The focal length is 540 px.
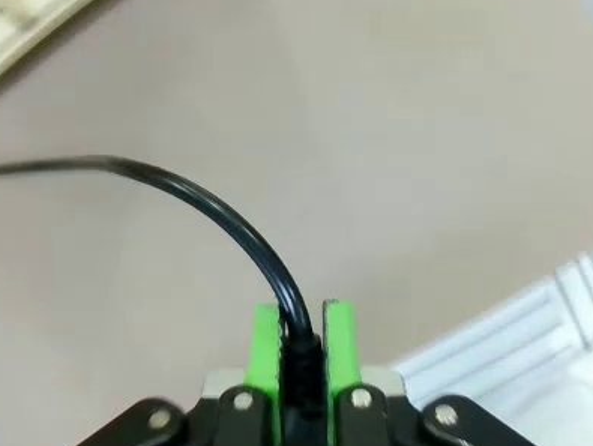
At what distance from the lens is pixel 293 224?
17.85 inches

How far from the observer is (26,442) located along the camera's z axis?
1.664 ft

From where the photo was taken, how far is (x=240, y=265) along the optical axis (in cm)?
46.2

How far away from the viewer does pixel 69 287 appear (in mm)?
491

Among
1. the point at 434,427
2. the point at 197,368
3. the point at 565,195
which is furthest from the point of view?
the point at 197,368

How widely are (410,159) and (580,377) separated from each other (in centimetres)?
33.3

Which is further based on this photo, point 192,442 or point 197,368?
point 197,368

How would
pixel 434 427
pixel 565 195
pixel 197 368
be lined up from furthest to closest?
1. pixel 197 368
2. pixel 565 195
3. pixel 434 427

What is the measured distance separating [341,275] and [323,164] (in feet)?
0.305

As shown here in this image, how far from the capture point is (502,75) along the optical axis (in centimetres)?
42.3

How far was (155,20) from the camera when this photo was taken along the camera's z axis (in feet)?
1.542

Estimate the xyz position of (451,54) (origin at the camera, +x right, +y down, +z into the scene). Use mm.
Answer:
(130, -140, 429)

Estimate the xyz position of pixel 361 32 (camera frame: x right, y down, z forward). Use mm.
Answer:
(55, -161, 440)

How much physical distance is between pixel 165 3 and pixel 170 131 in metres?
0.123

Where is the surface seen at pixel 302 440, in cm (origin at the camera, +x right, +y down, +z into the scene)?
(0.2, 5.5, 12.9)

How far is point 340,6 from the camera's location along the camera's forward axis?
443mm

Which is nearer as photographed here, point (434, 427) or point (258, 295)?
point (434, 427)

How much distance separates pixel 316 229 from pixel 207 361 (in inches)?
5.98

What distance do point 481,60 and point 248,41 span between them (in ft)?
0.661

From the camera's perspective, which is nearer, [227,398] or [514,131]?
[227,398]

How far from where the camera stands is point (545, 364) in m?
0.550

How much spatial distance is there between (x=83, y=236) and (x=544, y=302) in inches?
18.96

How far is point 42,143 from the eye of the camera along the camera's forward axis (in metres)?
0.493
